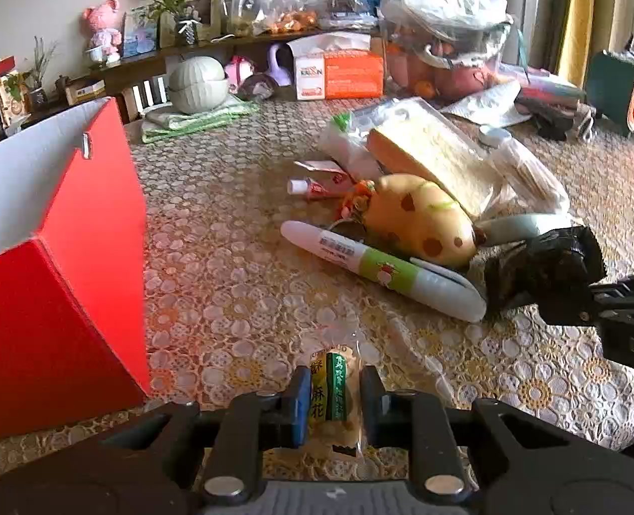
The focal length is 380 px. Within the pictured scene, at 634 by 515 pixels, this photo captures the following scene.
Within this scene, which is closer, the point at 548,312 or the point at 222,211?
the point at 548,312

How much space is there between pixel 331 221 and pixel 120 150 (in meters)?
0.172

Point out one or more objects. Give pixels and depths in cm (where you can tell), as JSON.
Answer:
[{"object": "lace tablecloth", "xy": [218, 273]}, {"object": "snack packet", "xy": [331, 398], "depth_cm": 12.8}, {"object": "red box", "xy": [38, 273], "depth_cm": 10.5}]

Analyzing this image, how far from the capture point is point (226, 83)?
1.634ft

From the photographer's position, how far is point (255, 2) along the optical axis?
4.477 ft

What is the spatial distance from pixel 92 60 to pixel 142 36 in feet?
0.962

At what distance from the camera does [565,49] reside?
46.49 inches

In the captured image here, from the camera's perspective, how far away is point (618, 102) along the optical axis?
481 mm

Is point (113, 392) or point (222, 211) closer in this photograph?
point (113, 392)

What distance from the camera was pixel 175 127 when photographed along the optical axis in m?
0.465

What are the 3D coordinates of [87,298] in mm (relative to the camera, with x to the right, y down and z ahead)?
(-92, 15, 130)

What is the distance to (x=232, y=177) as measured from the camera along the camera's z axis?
35.2 cm

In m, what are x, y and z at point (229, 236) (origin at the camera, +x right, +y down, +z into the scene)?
(-0.065, -0.016, 0.275)

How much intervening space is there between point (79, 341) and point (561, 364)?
23.9 cm

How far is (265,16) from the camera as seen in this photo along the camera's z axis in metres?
1.403

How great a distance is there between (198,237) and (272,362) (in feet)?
0.430

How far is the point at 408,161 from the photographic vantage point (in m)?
0.267

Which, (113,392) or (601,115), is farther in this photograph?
(601,115)
